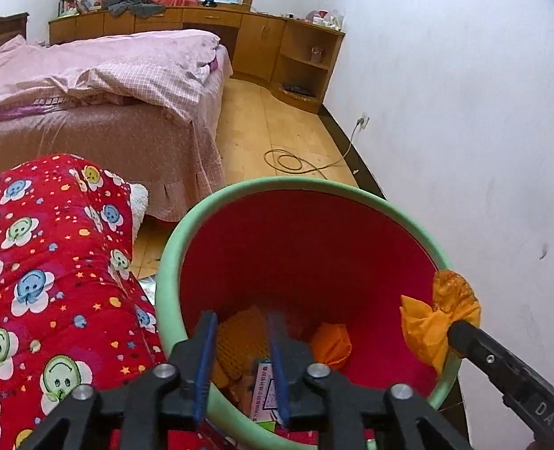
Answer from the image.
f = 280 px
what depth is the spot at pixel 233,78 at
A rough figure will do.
265 centimeters.

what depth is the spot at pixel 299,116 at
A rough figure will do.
218 centimeters.

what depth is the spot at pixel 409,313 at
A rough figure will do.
14 centimeters.

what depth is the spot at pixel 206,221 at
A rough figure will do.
20 centimeters.

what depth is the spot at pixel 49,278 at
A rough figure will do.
14 centimeters.

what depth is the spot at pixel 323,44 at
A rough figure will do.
208 centimeters.

